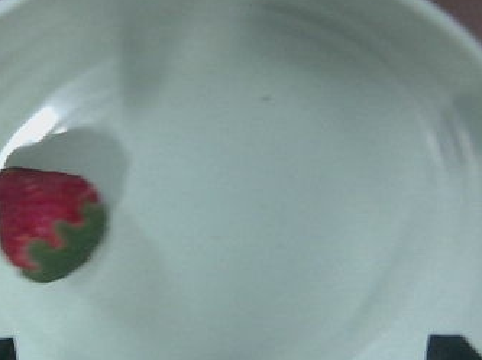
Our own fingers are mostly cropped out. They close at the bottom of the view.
distance, fingertips to the pale mint plate at x=311, y=156 (cm): 7
distance, fingertips to the red strawberry at x=51, y=211 (cm): 6
